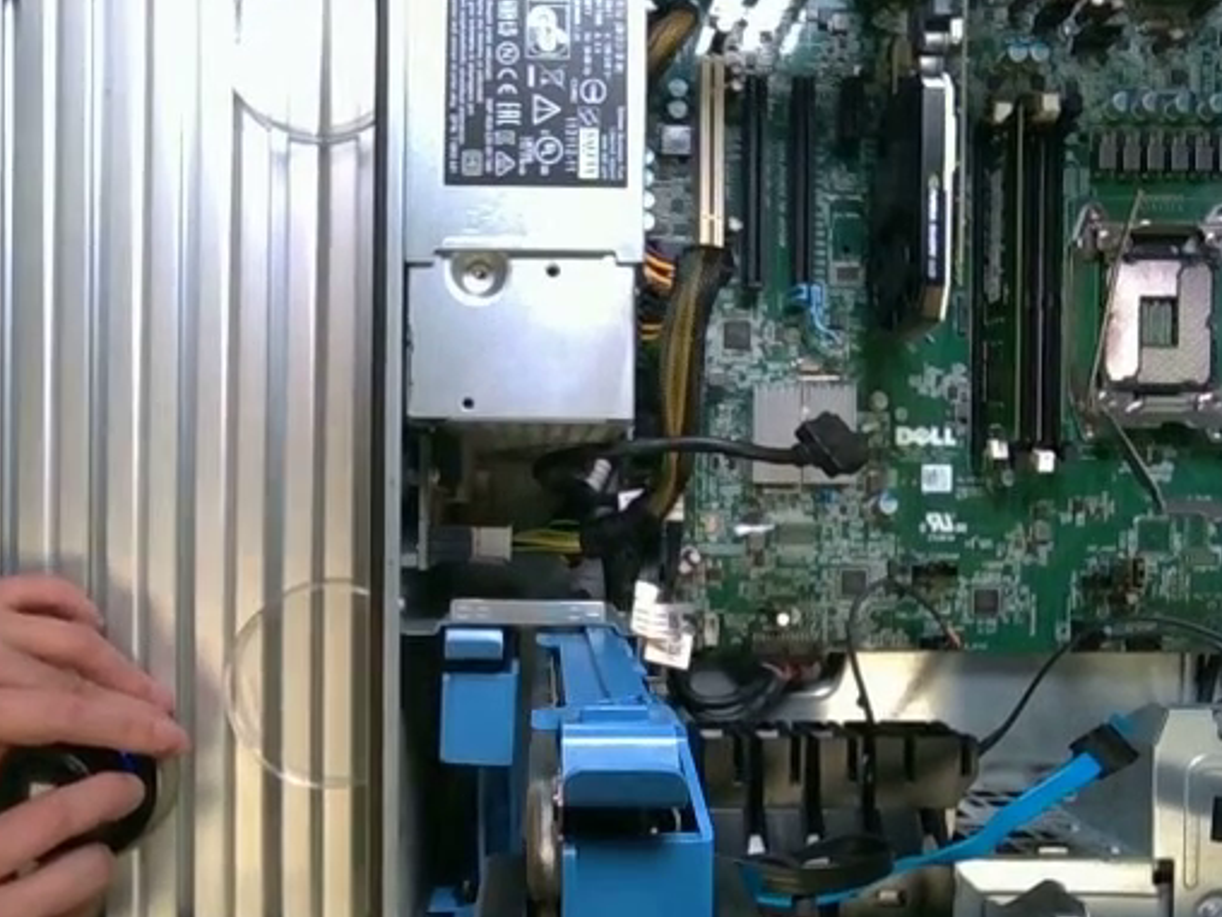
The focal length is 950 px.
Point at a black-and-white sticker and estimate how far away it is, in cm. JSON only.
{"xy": [537, 22], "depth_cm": 25.9}
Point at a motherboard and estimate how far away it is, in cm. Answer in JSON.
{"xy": [1009, 203], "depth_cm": 39.9}
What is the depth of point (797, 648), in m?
0.410
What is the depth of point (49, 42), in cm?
43.0
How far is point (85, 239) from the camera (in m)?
0.433
